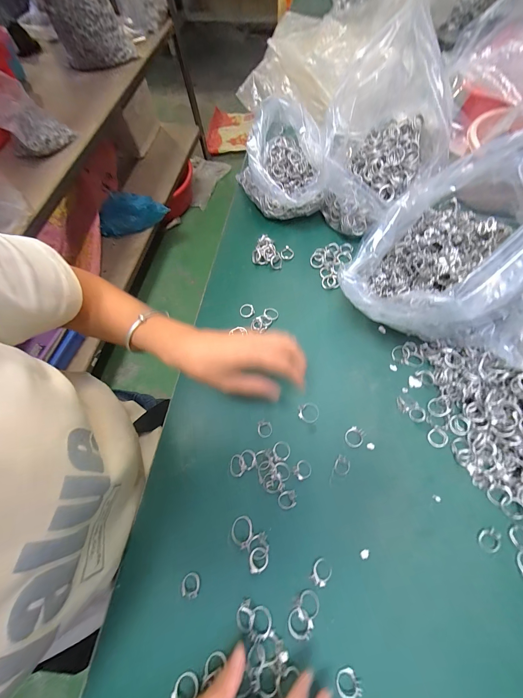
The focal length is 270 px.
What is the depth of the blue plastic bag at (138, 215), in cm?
109.6
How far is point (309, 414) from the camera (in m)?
0.324
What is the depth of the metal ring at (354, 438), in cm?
31.4
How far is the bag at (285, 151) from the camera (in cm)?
41.5
